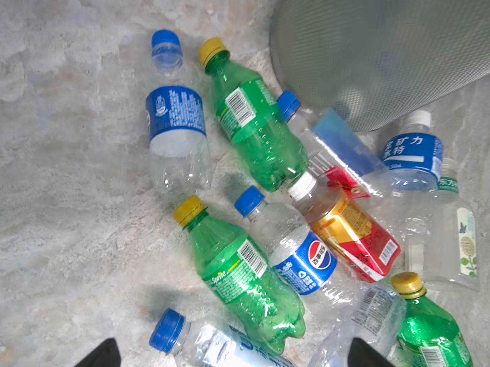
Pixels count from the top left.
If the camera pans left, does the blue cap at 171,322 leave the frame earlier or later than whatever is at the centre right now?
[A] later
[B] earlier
A
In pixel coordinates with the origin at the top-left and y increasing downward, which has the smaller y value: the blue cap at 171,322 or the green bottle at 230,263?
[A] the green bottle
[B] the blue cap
A
